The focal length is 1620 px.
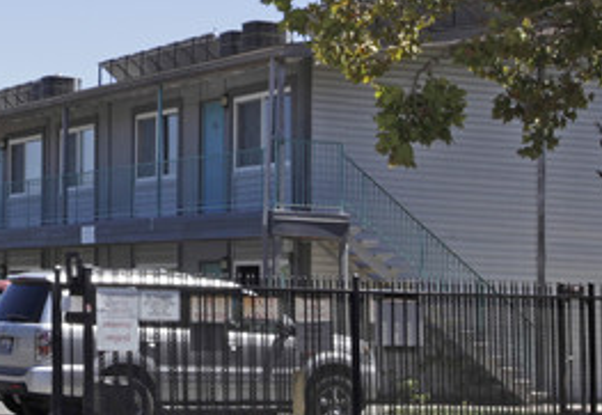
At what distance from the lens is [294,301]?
17.6 meters

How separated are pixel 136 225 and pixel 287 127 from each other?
3.91 meters

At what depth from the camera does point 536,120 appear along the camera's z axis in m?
17.1

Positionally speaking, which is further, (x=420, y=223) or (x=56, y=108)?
(x=56, y=108)

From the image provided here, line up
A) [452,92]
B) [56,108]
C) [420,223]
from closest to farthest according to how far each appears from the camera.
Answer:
[452,92] < [420,223] < [56,108]

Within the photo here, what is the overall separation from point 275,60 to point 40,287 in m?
8.27

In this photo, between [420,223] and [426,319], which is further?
[420,223]

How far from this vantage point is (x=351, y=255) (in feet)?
87.3

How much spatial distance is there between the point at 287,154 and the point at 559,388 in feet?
28.0

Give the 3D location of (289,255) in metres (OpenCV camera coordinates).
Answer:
(-0.20, 0.83, 27.96)

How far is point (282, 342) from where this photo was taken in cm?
1750

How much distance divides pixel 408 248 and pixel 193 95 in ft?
20.2

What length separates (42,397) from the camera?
17.7m

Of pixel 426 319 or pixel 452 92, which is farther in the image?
pixel 426 319

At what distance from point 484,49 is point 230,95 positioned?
1453cm

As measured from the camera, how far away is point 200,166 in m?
29.5

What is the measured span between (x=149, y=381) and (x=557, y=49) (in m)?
5.37

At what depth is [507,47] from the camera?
15.7m

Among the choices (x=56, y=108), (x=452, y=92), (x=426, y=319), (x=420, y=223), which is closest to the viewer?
(x=452, y=92)

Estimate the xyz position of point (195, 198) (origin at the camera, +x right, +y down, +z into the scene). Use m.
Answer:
(-1.98, -0.17, 30.30)

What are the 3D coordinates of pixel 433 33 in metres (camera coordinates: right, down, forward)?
(2.14, -2.80, 26.07)

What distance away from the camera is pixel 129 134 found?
33.9 meters

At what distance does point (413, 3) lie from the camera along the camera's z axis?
1494cm
